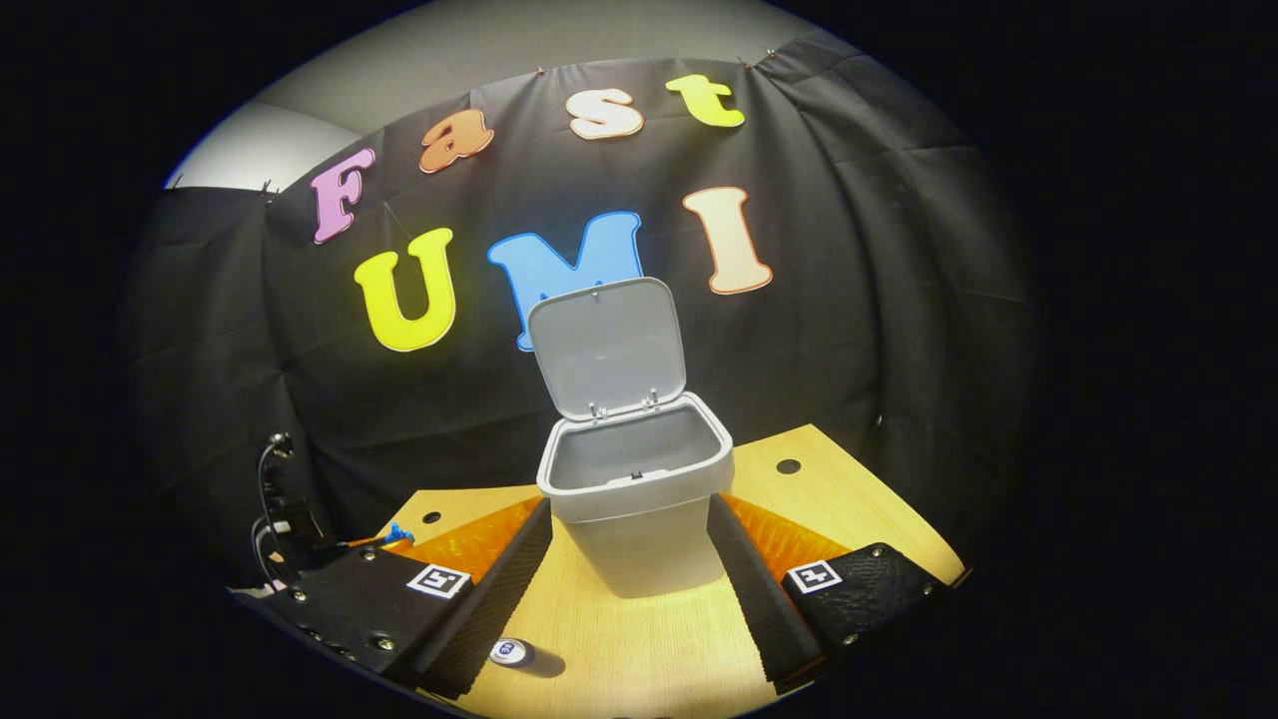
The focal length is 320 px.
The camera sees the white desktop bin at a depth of 46.6 cm.
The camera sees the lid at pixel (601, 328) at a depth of 40.7 cm.
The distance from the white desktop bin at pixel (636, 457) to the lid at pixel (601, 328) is 22.5 cm.
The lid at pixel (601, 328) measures 19.1 cm across.
